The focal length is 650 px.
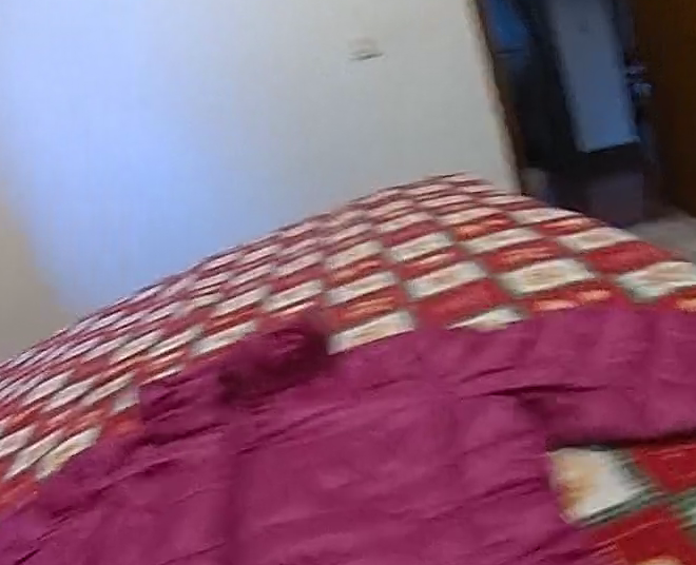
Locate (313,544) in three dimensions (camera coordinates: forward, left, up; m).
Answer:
(0.326, 0.022, -0.137)

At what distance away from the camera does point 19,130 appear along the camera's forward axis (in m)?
2.135

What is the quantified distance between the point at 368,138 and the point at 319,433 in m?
2.027

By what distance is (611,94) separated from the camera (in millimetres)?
3884

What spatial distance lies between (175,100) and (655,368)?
7.109ft

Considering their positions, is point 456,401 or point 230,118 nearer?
point 456,401

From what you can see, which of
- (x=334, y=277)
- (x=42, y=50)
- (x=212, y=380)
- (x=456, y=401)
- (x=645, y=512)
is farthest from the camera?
(x=42, y=50)

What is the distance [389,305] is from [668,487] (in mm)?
450

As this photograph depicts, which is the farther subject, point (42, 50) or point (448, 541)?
point (42, 50)

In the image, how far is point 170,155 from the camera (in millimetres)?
2266

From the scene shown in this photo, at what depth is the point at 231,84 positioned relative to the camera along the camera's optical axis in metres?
2.251

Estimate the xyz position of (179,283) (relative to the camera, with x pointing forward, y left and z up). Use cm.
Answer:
(138.8, 36.7, 1.4)

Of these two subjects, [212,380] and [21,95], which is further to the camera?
[21,95]

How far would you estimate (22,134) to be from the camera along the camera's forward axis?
7.029 feet

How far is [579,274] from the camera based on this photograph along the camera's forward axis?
60.2 cm

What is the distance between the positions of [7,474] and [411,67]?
6.593 ft

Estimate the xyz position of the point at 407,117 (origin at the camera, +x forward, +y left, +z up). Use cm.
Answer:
(236.3, -19.3, 62.0)

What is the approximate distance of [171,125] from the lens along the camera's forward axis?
2246 millimetres

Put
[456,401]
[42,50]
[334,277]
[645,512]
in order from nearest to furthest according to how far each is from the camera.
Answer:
[645,512] → [456,401] → [334,277] → [42,50]

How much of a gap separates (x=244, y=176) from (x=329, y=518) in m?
2.083

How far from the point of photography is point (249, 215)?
2.354 meters

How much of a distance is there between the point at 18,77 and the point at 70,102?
248mm

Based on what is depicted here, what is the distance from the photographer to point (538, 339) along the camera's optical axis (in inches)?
17.45
